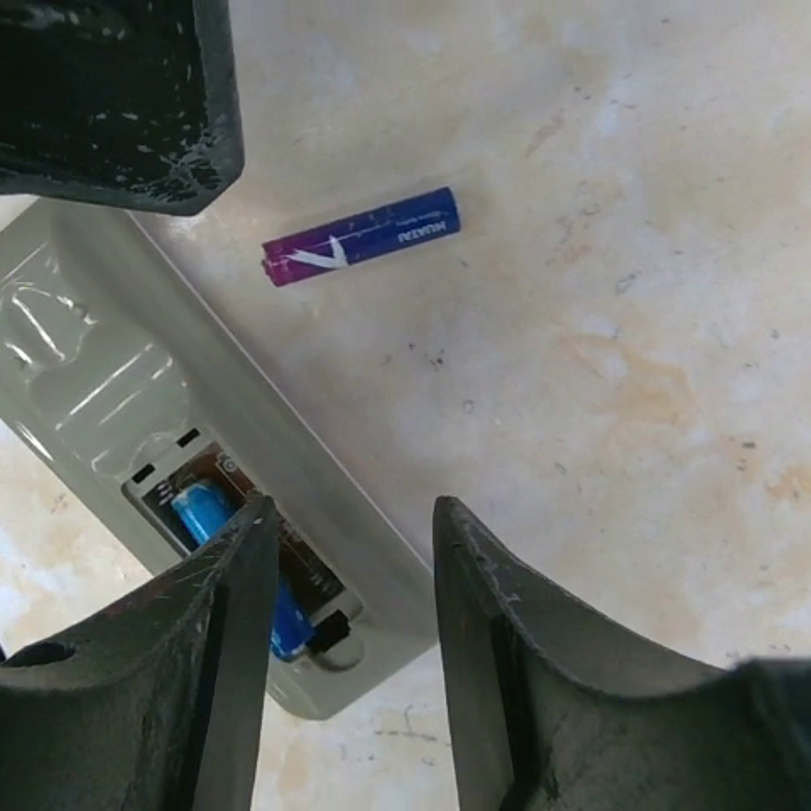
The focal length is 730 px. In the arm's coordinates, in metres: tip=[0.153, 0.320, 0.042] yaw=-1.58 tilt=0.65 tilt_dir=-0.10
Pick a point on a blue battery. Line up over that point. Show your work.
Blue battery: pixel (203, 507)
Going straight down, the gripper lands at: (350, 470)
Gap right in the picture ≈ -0.032 m
Gap up in the picture ≈ -0.003 m
Picture right, in the arm's axes = (cos(yaw), sin(yaw)) = (cos(-1.58), sin(-1.58)) = (-0.009, -1.000)
Picture up, in the arm's axes = (-sin(yaw), cos(yaw)) = (1.000, -0.009)
Move = gap right × picture right + gap up × picture up = -0.032 × (-0.009, -1.000) + (-0.003) × (1.000, -0.009) = (-0.003, 0.032) m
New position = tip + move = (0.153, 0.320) + (-0.003, 0.032) = (0.150, 0.352) m
Distance to move = √((-0.003)² + 0.032²) = 0.032 m
Lined up to begin with (within 0.02 m)? 0.032 ≥ 0.02, so no
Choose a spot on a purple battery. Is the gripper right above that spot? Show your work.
Purple battery: pixel (413, 220)
Going straight down, the gripper lands at: (350, 470)
Gap right in the picture ≈ 0.012 m
Gap up in the picture ≈ 0.057 m
Picture right, in the arm's axes = (cos(yaw), sin(yaw)) = (cos(-1.58), sin(-1.58)) = (-0.009, -1.000)
Picture up, in the arm's axes = (-sin(yaw), cos(yaw)) = (1.000, -0.009)
Move = gap right × picture right + gap up × picture up = 0.012 × (-0.009, -1.000) + 0.057 × (1.000, -0.009) = (0.057, -0.013) m
New position = tip + move = (0.153, 0.320) + (0.057, -0.013) = (0.210, 0.307) m
Distance to move = √(0.057² + (-0.013)²) = 0.058 m
Lined up (within 0.02 m)? 0.058 ≥ 0.02, so no
